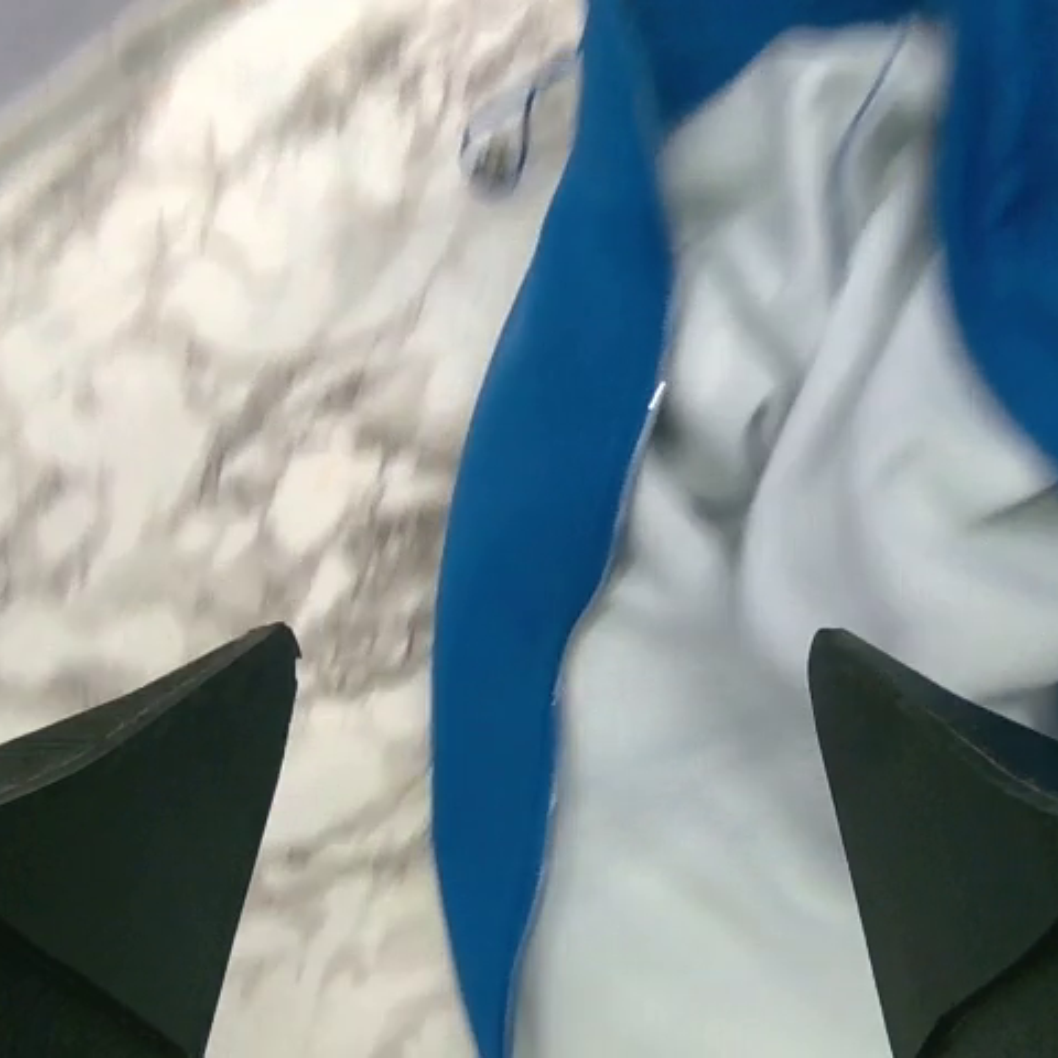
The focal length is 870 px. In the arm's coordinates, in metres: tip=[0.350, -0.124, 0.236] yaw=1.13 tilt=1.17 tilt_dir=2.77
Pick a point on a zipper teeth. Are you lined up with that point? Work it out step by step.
Zipper teeth: pixel (660, 380)
Where the gripper would land if it went straight down: (650, 730)
Gap right in the picture ≈ 0.011 m
Gap up in the picture ≈ 0.118 m
Picture right, in the arm's axes = (cos(yaw), sin(yaw)) = (cos(1.13), sin(1.13)) = (0.427, 0.904)
Picture up, in the arm's axes = (-sin(yaw), cos(yaw)) = (-0.904, 0.427)
Move = gap right * picture right + gap up * picture up = 0.011 * (0.427, 0.904) + 0.118 * (-0.904, 0.427) = (-0.102, 0.060) m
New position = tip + move = (0.350, -0.124) + (-0.102, 0.060) = (0.248, -0.064) m
Length of the move = sqrt((-0.102)^2 + 0.060^2) = 0.118 m
Lined up (within 0.02 m)? 0.118 >= 0.02, so no
